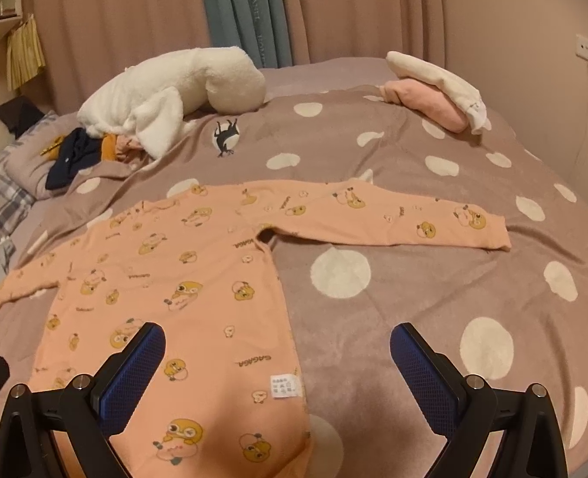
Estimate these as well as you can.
Operator: What's the depth to the surface at (347,415)? (in centimetres)
Robot: Roughly 17.2 centimeters.
Operator: Now determine: the surface at (488,171) or the surface at (305,88), which is farther from the camera?
Robot: It would be the surface at (305,88).
Operator: Tell me the distance from the camera to the surface at (127,297). (in centimetres)
Robot: Around 27.6 centimeters.
Operator: For this image, determine the depth of the surface at (346,164). (in centimetres)
Robot: Roughly 45.2 centimeters.
Operator: Depth to the surface at (361,173), please. (in centimetres)
Robot: It's 42.4 centimeters away.
Operator: Distance between the surface at (347,415) and the surface at (305,88) please
(in centimetres)
Robot: Just about 82.0 centimeters.
Operator: Can you tell how far the surface at (176,186) is from the camera? (in centimetres)
Robot: The depth is 47.7 centimeters.
